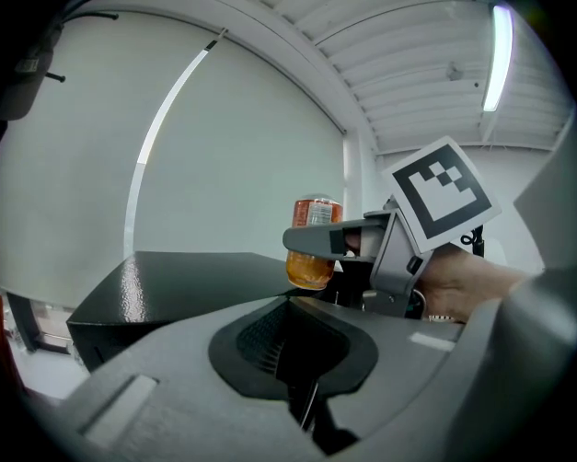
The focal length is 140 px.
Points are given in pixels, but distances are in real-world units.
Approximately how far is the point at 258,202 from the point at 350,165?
55.85 inches

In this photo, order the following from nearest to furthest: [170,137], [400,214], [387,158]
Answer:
1. [400,214]
2. [170,137]
3. [387,158]

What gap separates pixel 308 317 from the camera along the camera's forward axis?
0.080 metres

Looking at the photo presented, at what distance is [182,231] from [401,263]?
2.248 ft

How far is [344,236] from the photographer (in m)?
0.114

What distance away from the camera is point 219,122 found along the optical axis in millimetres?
573

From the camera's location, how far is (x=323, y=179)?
1249 mm

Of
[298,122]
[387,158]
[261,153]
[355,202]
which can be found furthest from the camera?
[387,158]

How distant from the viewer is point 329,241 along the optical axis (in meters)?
0.120

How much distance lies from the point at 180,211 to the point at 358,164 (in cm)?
183.3

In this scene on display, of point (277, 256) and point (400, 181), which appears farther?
point (277, 256)

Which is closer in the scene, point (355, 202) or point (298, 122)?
point (298, 122)

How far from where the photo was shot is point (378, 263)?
8.8cm

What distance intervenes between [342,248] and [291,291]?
4.12 inches

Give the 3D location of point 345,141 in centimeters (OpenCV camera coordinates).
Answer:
(77.4, -121.7, 161.7)

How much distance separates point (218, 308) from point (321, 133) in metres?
1.610

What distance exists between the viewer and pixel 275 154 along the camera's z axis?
846mm

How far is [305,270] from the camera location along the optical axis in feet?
0.500

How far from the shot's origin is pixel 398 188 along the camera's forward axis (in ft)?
0.261

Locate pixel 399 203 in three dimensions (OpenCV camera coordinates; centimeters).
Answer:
(7.6, -1.8, 7.9)

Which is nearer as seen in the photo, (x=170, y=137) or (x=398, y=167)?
(x=398, y=167)

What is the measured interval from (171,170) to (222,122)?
371 mm

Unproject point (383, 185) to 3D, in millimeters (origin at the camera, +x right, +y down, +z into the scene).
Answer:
(1643, -790, 2079)
